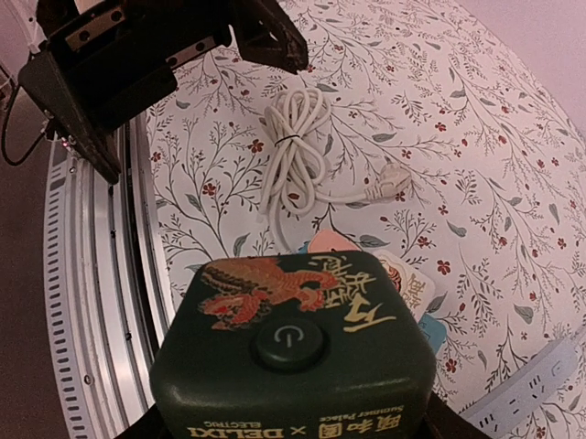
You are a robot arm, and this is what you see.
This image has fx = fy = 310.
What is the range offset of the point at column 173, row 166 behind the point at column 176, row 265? Roughly 5.0 centimetres.
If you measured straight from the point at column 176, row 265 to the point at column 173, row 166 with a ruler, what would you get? Around 12.5 centimetres, point to point.
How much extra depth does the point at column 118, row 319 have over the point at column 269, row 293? It's 21.1 centimetres farther away.
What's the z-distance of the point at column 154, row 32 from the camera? The camera is 13.9 centimetres from the point at column 154, row 32.
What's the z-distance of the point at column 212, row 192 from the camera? About 34.3 centimetres.
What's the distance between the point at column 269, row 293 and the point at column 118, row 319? About 29.1 centimetres, straight-line.
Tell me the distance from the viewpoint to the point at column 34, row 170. About 36.2 centimetres from the camera.
